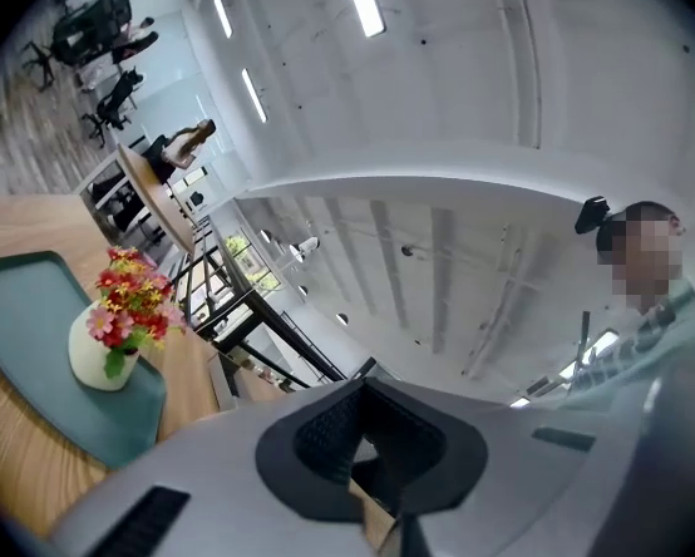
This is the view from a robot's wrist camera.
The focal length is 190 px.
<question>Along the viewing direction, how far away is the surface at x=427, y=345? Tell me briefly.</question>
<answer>In camera coordinates, the surface at x=427, y=345 has a depth of 589.5 centimeters.</answer>
